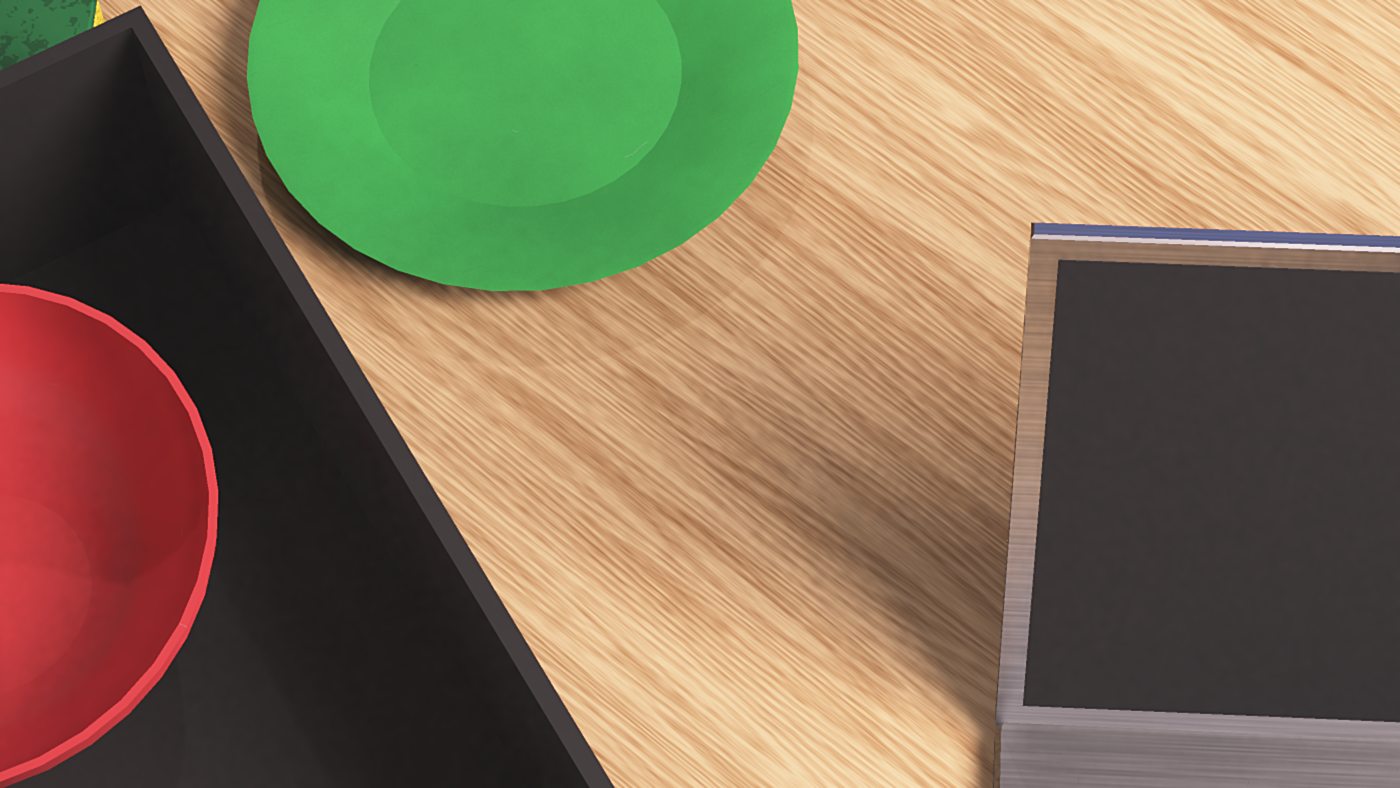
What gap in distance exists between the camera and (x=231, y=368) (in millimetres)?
1385

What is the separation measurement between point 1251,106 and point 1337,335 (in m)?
0.277

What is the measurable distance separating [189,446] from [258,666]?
0.119m

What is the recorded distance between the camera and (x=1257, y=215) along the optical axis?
1.411 m

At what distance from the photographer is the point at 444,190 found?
1420 mm

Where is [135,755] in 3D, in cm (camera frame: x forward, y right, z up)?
(131.0, -20.0, -12.8)

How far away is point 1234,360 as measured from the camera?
1183 millimetres

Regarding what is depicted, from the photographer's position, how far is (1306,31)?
145.1cm

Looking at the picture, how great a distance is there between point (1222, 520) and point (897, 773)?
0.158m

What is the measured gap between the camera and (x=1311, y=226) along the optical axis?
1.408m

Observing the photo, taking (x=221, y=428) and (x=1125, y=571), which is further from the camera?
(x=221, y=428)

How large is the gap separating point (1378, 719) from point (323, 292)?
42.5 cm

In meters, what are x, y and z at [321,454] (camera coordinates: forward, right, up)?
(1.367, -0.140, -0.022)

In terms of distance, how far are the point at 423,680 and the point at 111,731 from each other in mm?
112

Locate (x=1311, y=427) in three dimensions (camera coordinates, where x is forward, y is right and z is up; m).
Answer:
(1.199, 0.199, -0.011)

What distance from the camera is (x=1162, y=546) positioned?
123.8cm

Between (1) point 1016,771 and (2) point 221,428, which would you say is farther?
(2) point 221,428

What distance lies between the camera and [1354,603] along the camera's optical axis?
1.250 meters

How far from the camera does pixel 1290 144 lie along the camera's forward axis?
1.426 m
